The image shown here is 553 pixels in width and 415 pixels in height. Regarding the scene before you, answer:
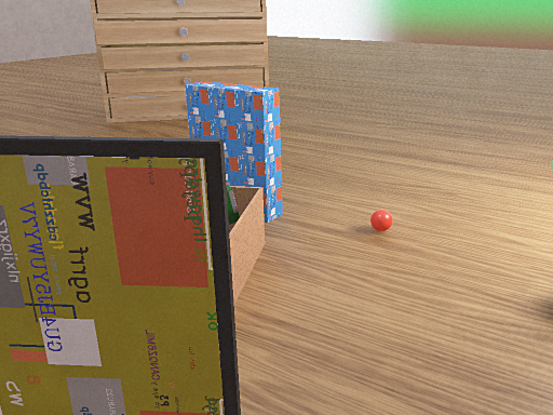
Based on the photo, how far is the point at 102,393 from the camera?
39.0cm

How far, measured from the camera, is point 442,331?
88.1 centimetres

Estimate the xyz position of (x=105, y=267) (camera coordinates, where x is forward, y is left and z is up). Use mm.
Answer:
(356, 100, -35)

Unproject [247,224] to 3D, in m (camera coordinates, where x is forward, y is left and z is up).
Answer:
(1.057, 0.049, -0.030)

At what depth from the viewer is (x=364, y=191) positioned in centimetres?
150.3

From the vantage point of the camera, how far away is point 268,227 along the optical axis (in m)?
1.29

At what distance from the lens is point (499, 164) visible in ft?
5.58

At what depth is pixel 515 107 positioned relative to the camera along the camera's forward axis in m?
2.50

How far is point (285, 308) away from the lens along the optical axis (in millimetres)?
963

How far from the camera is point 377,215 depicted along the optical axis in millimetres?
1234

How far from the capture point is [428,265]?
43.10 inches
